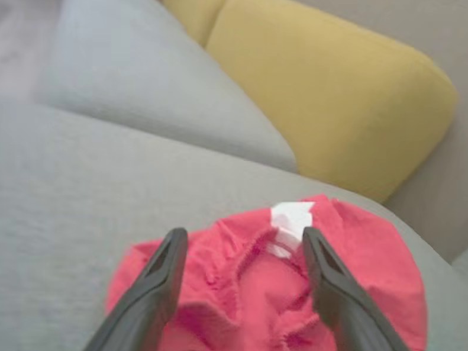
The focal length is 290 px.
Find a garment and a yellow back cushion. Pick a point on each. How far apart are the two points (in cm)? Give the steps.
Garment: pixel (247, 338), depth ≈ 16.2 cm
Yellow back cushion: pixel (355, 96), depth ≈ 68.4 cm
Gap in the image plane ≈ 44.3 cm
Depth gap = 68.4 - 16.2 = 52.2 cm
Total distance = sqrt(gap in the image plane^2 + depth gap^2) = sqrt(44.3^2 + 52.2^2) = 68.5 cm
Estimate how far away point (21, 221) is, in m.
0.18
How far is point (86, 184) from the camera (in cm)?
22.7
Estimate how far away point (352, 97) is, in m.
0.69
